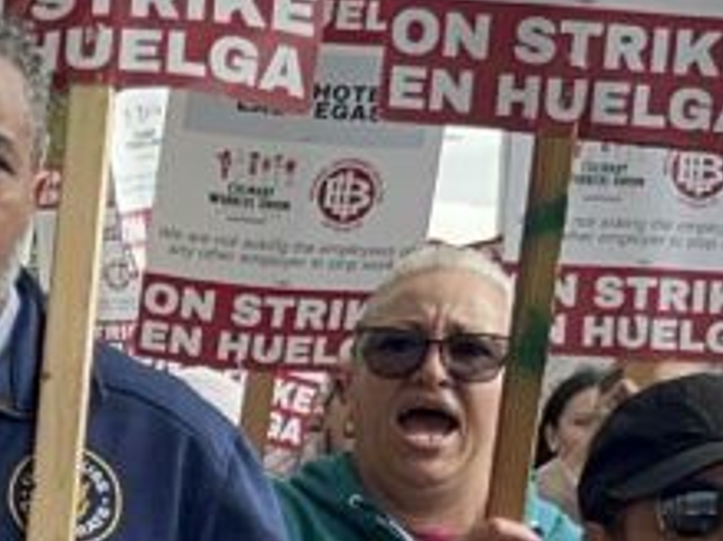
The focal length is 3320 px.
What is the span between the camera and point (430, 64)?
477cm

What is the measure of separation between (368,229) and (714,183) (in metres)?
0.87

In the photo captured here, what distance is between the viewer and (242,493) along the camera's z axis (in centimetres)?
345

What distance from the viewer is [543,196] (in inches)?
185

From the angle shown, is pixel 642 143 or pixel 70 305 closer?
pixel 70 305

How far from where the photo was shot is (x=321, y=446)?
7677 mm

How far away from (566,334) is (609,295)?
27 centimetres

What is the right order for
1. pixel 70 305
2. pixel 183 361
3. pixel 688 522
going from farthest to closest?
pixel 183 361, pixel 688 522, pixel 70 305

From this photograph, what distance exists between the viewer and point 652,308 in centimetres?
705

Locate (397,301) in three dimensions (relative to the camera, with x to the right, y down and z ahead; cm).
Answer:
(6, 5, 527)

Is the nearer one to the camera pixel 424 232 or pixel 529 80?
pixel 529 80

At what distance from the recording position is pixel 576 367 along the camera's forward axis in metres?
8.51

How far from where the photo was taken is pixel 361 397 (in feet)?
17.3

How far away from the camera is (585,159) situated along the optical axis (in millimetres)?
7349

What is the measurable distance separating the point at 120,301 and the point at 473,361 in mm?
5265

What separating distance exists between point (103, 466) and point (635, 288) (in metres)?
3.70

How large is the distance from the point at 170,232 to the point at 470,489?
250 cm

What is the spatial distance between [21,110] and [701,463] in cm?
112

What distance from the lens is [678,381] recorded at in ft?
14.5

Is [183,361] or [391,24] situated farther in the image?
[183,361]

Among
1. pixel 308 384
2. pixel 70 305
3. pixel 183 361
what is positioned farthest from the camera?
pixel 308 384

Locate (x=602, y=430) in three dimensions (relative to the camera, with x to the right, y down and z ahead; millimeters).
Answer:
(314, 210, 4430)

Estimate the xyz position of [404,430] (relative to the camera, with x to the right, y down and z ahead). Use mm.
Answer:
(65, 248, 5194)
